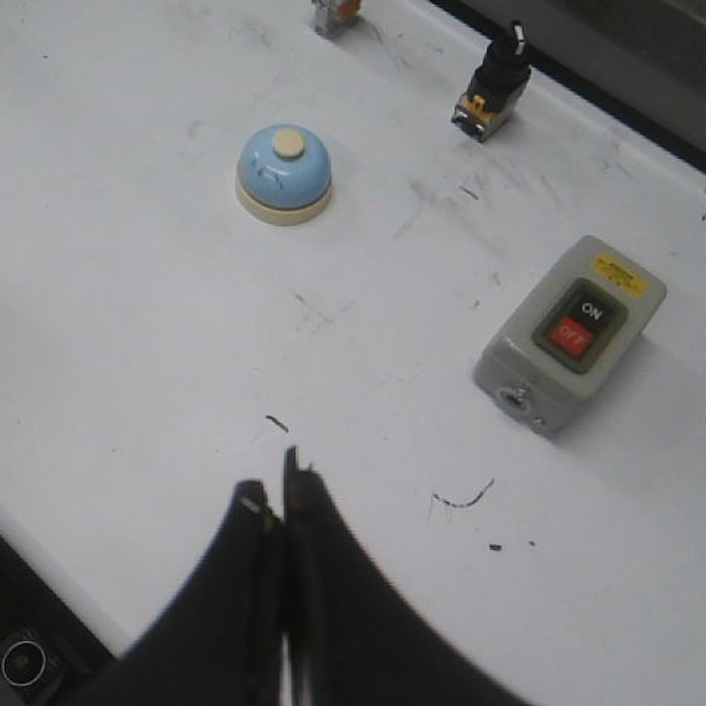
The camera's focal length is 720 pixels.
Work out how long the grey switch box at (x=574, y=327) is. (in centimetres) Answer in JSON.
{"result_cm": 10.7}
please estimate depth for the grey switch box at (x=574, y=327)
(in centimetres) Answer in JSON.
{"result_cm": 37.8}
